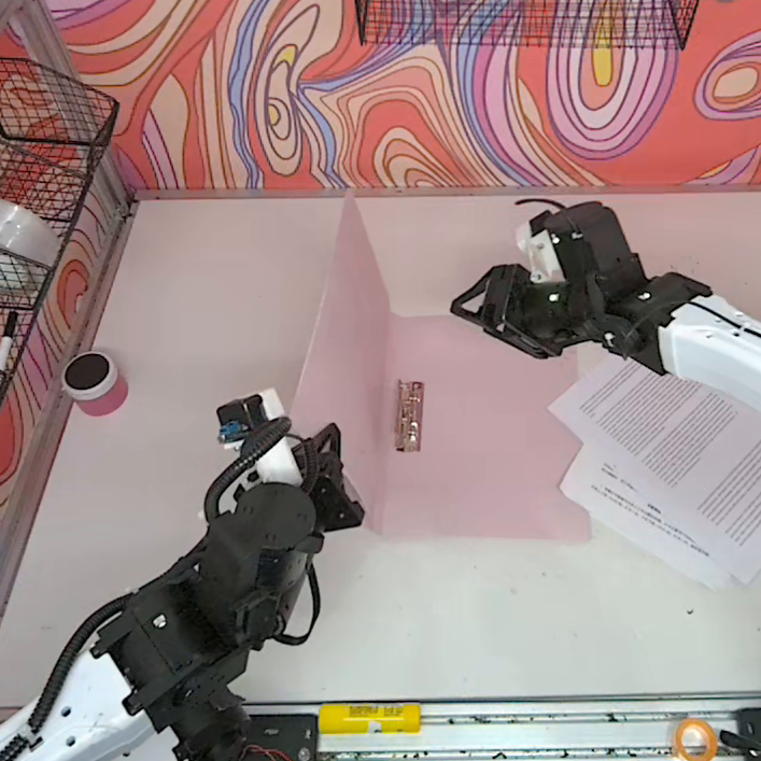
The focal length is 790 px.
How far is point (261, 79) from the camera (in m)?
1.128
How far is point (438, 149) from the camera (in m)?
1.228
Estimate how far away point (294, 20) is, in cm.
106.2
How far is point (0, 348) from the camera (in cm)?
74.2
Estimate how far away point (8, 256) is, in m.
0.720
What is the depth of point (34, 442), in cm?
101.0
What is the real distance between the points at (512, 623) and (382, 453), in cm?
24.5
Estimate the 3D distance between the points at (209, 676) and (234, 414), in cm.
19.0
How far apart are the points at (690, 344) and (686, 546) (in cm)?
36.3
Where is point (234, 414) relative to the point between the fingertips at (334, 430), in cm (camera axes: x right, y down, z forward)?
-6.1, -3.8, -12.5
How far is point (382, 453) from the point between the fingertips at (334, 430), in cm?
20.1
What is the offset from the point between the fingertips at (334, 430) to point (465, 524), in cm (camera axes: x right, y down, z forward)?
12.8, 13.2, 12.3
